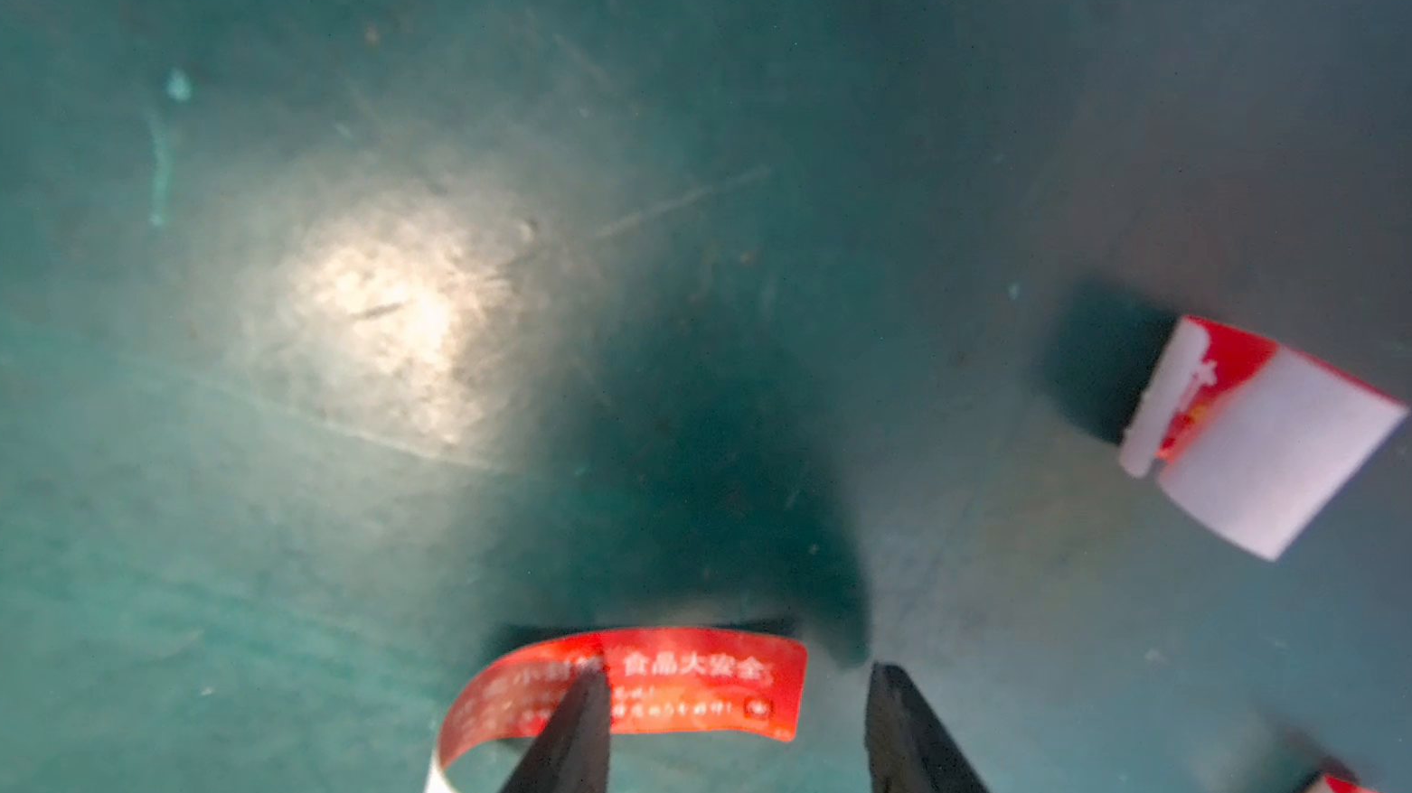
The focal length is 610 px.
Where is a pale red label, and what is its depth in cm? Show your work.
Location: (692, 678)
Endpoints: (454, 705), (803, 676)
Apparent size = √((803 − 454)² + (705 − 676)²) = 350 px
True size ≈ 5.4 cm
Depth = focal length × true size ÷ apparent size = 610 × 5.4 ÷ 350 = 9.4 cm
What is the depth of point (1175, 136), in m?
0.08
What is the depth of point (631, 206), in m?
0.07
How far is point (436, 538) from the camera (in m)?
0.09
